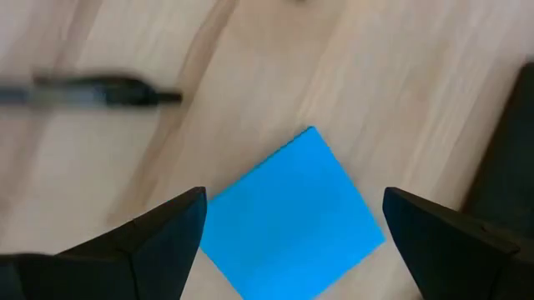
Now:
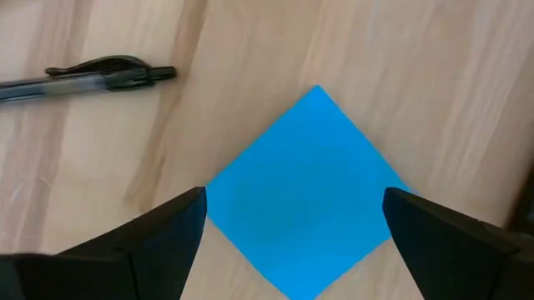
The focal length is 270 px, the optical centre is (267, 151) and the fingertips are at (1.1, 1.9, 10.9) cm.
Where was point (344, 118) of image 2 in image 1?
[331, 157]
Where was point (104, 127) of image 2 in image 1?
[93, 143]
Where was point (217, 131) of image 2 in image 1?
[214, 157]
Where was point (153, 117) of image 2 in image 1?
[149, 138]
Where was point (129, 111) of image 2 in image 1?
[124, 128]
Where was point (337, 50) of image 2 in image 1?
[331, 96]
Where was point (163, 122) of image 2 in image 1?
[160, 144]
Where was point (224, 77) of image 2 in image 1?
[228, 106]
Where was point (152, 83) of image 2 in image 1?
[154, 103]
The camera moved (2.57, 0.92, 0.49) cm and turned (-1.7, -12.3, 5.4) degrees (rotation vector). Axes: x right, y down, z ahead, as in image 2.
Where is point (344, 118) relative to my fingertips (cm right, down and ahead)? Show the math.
Match in image 1: (331, 157)
Lens distortion: small
Without the rotation = (331, 157) rotated by (1.7, 12.3, -5.4) degrees = (396, 140)
Parallax in x = 396 - 344 = 52 px
Pixels from centre = 396 - 267 = 129 px
Depth = (focal length × move right - pixels from centre × move ahead) / parallax = (270 × 2.57 - 129 × 0.49) / 52 = (693.9 - 63.21) / 52 = 630.69 / 52 = 12.1 cm
Right of the camera = (x - centre x) × depth / focal length = (344 - 267) × 12.1 / 270 = 3.5 cm
Down from the camera = (y - centre y) × depth / focal length = (118 - 151) × 12.1 / 270 = -1.5 cm
From the fingertips = (right, down, depth) - fingertips = (3.5, -1.5, 12.1) - (1.1, 1.9, 10.9) = (2.4, -3.4, 1.2) cm
Between the fingers? no
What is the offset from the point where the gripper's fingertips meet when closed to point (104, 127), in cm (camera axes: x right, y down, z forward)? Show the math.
Match in image 1: (93, 143)
Lens distortion: small
Without the rotation = (93, 143) rotated by (1.7, 12.3, -5.4) degrees = (166, 148)
Parallax in x = 166 - 104 = 62 px
Pixels from centre = 166 - 267 = -101 px
Depth = (focal length × move right - pixels from centre × move ahead) / parallax = (270 × 2.57 - (-101) × 0.49) / 62 = (693.9 - (-49.49)) / 62 = 743.39 / 62 = 12.0 cm
Right of the camera = (x - centre x) × depth / focal length = (104 - 267) × 12.0 / 270 = -7.2 cm
Down from the camera = (y - centre y) × depth / focal length = (127 - 151) × 12.0 / 270 = -1.1 cm
From the fingertips = (right, down, depth) - fingertips = (-7.2, -1.1, 12.0) - (1.1, 1.9, 10.9) = (-8.3, -3.0, 1.1) cm
Between the fingers? no
